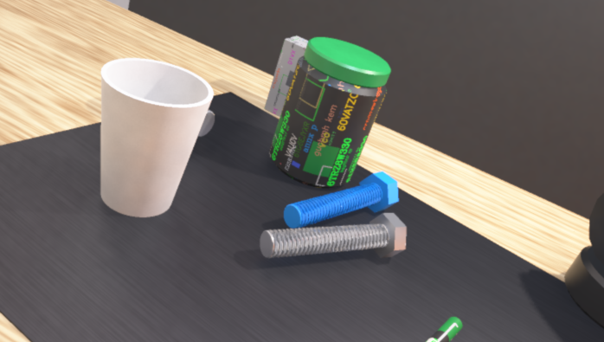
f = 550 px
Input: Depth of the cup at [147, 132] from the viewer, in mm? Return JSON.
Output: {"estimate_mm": 345}
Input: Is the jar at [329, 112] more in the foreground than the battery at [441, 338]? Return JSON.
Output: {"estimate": false}
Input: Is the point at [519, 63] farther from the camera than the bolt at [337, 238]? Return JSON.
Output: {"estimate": true}
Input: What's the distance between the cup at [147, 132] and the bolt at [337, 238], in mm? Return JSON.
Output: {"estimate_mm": 156}
